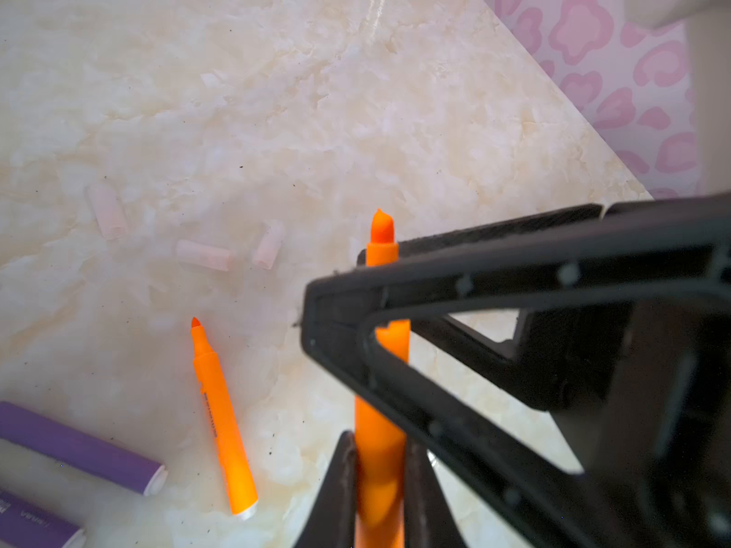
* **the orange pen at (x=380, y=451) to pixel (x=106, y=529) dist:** 211 millimetres.
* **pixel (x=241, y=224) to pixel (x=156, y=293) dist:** 78 millimetres.
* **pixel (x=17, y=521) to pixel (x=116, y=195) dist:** 191 millimetres.
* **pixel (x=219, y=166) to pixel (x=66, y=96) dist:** 123 millimetres.
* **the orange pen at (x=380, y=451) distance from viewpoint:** 72 millimetres.
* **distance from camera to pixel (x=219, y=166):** 273 millimetres.
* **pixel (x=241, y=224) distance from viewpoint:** 262 millimetres.
